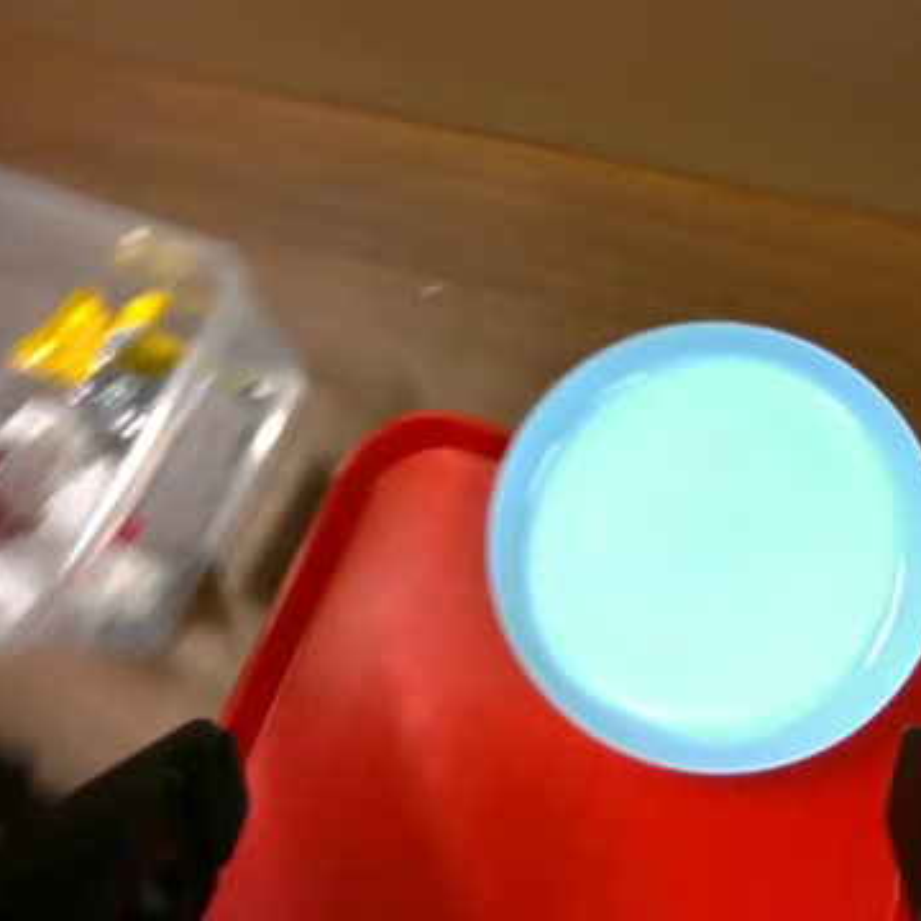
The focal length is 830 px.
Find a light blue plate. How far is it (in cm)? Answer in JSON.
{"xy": [715, 535], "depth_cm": 36.2}
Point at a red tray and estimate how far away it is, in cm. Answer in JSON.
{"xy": [443, 807], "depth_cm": 35.3}
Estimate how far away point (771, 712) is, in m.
0.334
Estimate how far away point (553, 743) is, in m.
0.355
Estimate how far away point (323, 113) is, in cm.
50.5
